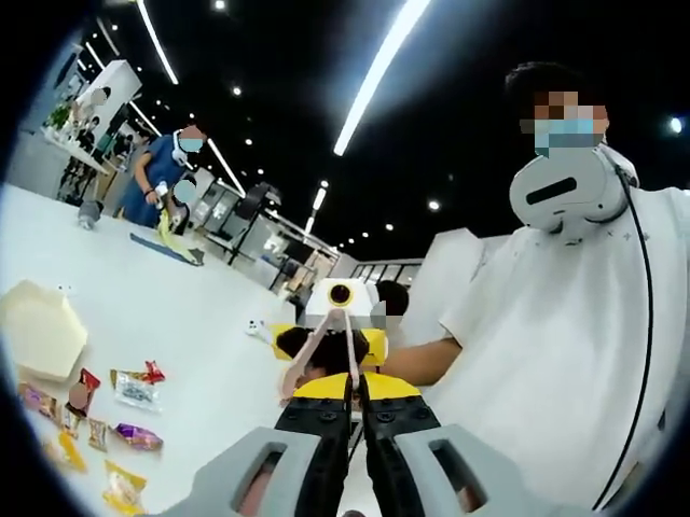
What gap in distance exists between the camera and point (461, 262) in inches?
104.81

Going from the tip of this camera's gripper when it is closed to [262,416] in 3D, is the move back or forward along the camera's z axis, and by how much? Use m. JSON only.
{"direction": "forward", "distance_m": 0.242}

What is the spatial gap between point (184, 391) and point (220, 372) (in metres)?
0.142

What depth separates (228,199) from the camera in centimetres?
522.2

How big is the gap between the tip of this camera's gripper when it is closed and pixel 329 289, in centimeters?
13.7

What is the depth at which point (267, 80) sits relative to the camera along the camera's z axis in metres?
2.192

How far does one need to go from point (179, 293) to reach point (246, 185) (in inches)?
233.43

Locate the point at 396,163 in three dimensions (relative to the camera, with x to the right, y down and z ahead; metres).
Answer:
(0.600, -1.369, 2.762)

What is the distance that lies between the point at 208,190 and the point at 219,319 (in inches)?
232.36

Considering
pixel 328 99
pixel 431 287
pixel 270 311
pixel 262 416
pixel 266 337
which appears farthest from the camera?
pixel 431 287

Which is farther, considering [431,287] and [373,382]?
[431,287]

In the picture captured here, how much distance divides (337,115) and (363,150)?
0.610 m

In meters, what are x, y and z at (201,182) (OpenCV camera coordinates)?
(-4.039, -2.271, 4.896)

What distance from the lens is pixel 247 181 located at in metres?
5.509

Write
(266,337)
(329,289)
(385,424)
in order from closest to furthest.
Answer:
(385,424), (329,289), (266,337)

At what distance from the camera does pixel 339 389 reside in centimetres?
8.8

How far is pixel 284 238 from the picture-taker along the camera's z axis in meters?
5.698

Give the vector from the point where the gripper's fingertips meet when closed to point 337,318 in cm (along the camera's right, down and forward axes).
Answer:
(-1.1, 0.3, 11.0)

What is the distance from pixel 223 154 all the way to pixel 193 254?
5.076 meters

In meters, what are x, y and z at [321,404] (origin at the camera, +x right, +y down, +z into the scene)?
(-0.011, 0.052, 0.075)

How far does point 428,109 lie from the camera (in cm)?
174.6

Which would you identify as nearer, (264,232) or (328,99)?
(328,99)

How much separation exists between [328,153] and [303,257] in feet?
6.417

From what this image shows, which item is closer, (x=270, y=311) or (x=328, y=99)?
(x=270, y=311)

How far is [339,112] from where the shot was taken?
2425 millimetres

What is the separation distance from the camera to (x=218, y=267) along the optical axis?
4.674 ft

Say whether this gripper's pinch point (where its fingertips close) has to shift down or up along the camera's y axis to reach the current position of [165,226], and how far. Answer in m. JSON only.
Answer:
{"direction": "up", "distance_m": 0.315}
